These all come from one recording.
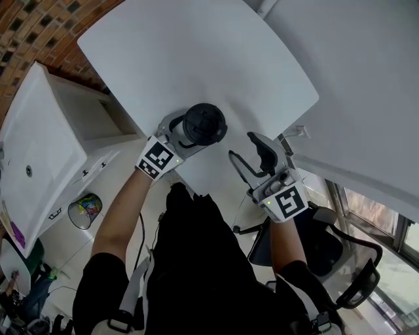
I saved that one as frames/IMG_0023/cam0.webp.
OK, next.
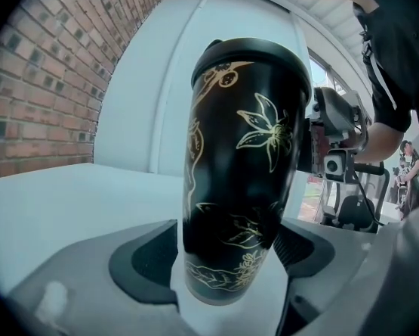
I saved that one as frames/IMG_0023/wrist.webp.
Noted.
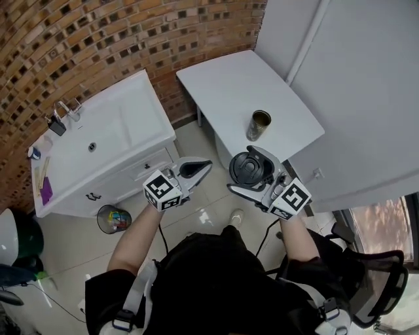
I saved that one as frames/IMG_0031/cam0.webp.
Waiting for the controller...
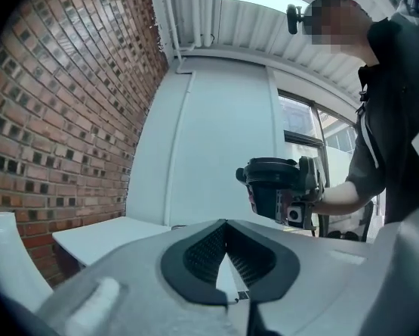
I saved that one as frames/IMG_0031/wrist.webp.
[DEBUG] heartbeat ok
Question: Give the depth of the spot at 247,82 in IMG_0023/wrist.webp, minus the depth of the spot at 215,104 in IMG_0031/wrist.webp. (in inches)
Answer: -38.5 in

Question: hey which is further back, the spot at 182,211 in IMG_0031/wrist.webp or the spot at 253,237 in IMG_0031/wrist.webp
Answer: the spot at 182,211 in IMG_0031/wrist.webp

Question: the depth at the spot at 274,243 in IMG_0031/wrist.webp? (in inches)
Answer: approx. 2.3 in

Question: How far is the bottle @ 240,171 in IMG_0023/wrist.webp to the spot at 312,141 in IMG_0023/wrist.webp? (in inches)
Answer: approx. 6.9 in

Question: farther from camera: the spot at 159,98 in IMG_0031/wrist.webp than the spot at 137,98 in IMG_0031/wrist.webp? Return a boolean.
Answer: true

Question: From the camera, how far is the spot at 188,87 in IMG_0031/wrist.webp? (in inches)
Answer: approx. 41.8 in

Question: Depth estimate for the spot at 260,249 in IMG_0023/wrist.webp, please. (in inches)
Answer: approx. 3.1 in

